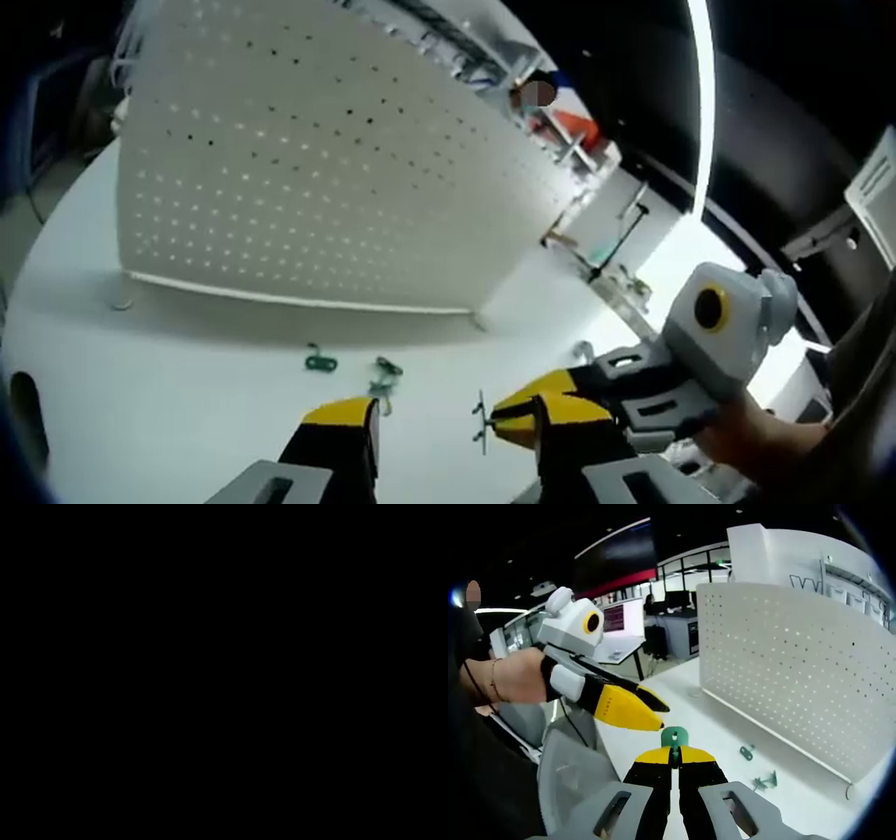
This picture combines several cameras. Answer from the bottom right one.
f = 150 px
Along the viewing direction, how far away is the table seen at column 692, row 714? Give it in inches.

17.8 in

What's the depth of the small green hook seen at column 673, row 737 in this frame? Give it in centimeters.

12.1 cm

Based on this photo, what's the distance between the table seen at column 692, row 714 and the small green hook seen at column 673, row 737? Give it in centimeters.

34.3 cm

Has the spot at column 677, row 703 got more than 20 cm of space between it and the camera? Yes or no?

yes

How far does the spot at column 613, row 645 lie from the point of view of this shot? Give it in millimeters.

765 mm

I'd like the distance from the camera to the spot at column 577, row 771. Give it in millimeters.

208 mm

